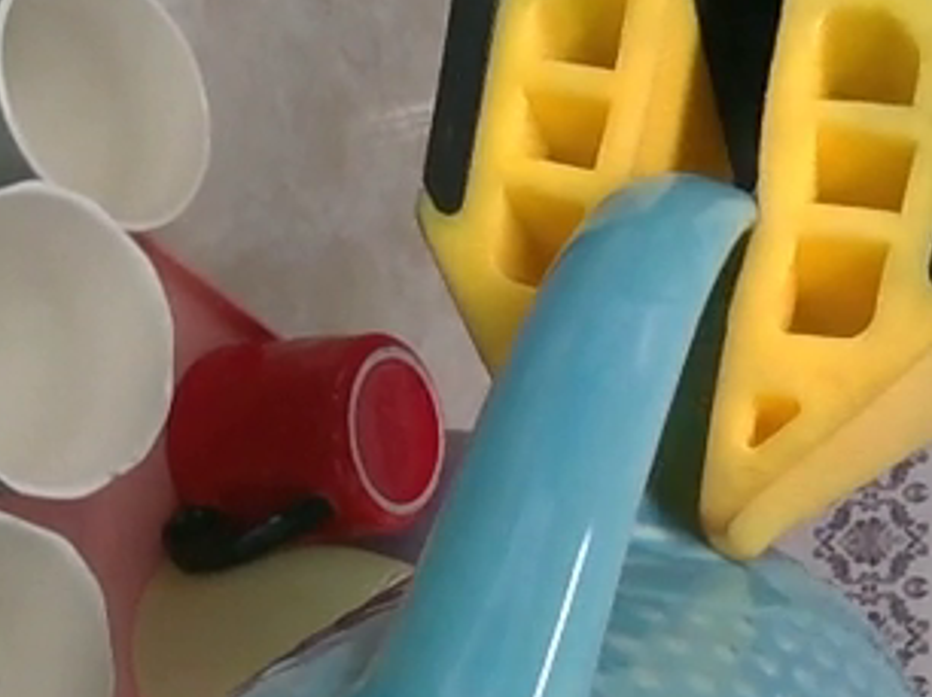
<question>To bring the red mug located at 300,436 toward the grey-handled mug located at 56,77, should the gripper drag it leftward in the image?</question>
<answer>Yes.</answer>
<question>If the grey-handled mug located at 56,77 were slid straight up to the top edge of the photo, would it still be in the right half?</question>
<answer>No.</answer>
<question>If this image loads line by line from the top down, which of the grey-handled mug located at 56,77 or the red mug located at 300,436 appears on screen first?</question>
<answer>The grey-handled mug.</answer>
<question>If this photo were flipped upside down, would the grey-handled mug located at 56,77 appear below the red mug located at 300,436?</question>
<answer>Yes.</answer>
